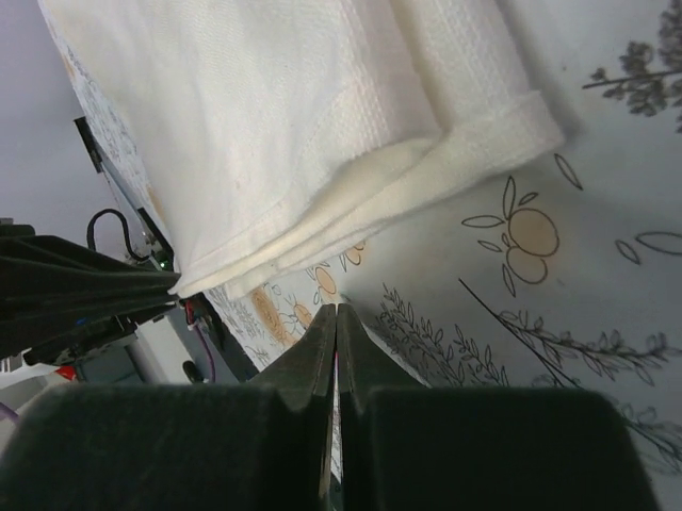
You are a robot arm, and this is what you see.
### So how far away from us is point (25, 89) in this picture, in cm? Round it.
Somewhere near 53 cm.

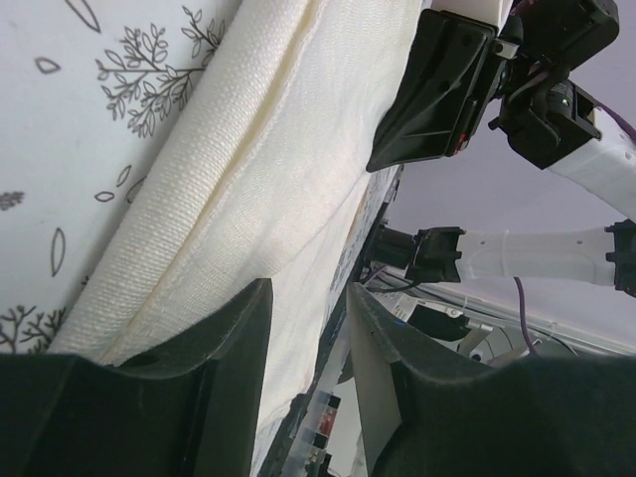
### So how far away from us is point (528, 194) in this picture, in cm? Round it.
Somewhere near 81 cm.

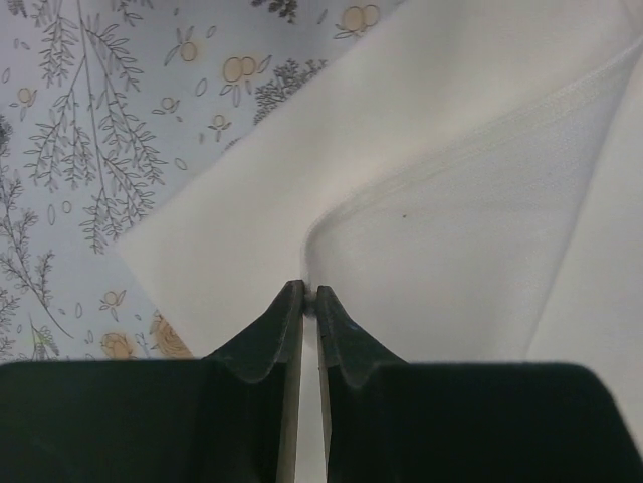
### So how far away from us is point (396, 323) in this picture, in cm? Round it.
Somewhere near 19 cm.

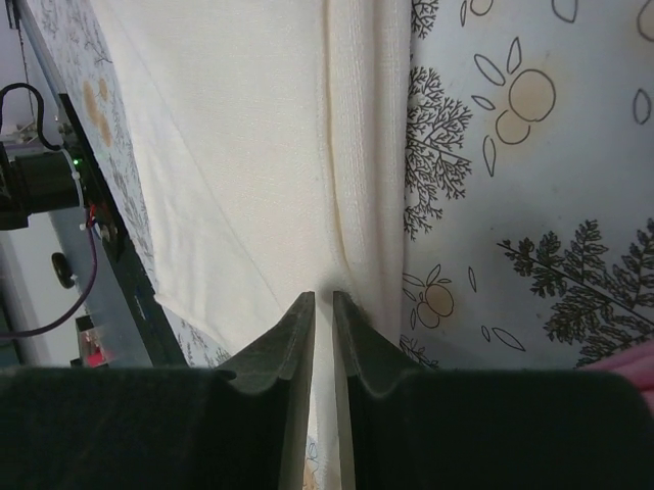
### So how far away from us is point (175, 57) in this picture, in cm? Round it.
Somewhere near 20 cm.

